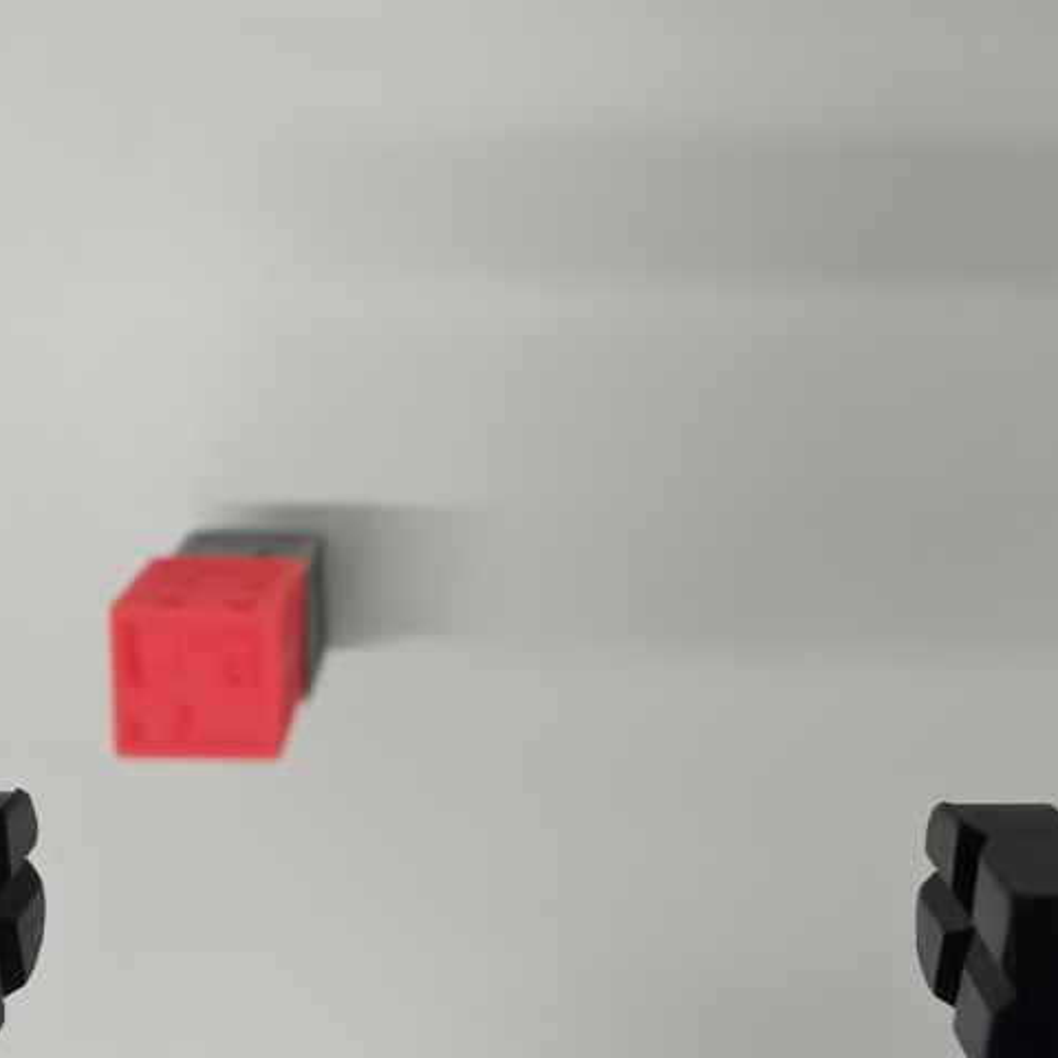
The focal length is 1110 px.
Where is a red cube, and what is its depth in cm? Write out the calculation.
Location: (210, 627)
Opposite edges: (115, 656), (305, 656)
Size in the image = 305 - 115 = 190 px
Actual size ≈ 6.7 cm
Distance = focal length · actual size / size in the image = 1110 · 6.7 / 190 = 39.1 cm
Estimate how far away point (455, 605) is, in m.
0.474
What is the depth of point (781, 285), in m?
0.443
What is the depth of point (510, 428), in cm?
45.5
